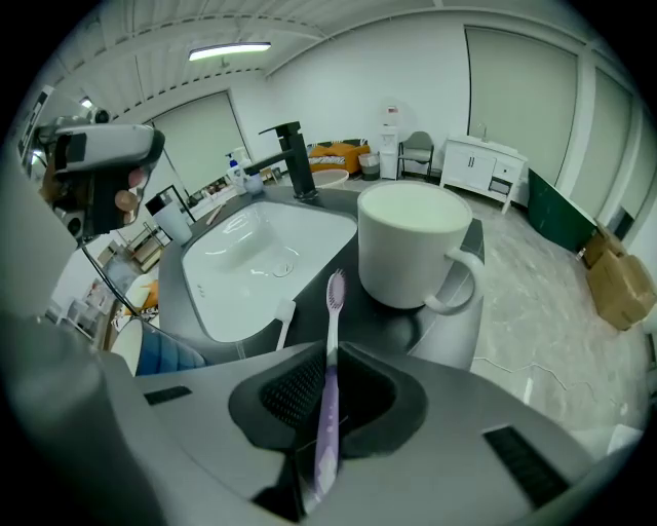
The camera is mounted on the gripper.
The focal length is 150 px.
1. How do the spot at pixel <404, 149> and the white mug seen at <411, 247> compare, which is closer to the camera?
the white mug seen at <411, 247>
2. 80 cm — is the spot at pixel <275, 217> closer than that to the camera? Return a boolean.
true
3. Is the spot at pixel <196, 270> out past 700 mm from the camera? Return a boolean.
false
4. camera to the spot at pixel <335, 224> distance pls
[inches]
12.7 in
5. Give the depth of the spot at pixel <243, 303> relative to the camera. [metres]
0.338 m
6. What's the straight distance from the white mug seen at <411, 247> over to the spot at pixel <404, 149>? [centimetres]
298.7 cm
